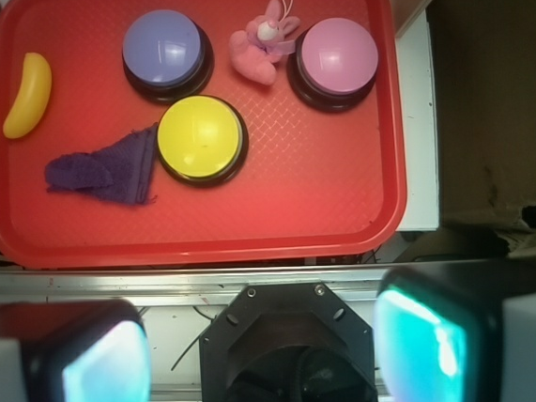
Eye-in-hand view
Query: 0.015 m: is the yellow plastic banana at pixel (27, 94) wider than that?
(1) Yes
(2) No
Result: (1)
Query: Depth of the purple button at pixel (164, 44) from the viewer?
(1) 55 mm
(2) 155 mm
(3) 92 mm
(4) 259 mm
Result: (4)
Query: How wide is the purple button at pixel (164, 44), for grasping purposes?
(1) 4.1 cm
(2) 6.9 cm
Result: (2)
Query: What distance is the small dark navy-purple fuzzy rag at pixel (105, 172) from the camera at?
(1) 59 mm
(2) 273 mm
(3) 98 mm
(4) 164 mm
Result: (2)
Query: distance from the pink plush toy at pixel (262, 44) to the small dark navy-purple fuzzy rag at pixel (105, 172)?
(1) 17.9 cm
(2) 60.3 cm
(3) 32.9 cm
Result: (1)
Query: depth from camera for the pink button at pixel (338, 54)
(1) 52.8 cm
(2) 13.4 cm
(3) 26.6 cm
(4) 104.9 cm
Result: (3)
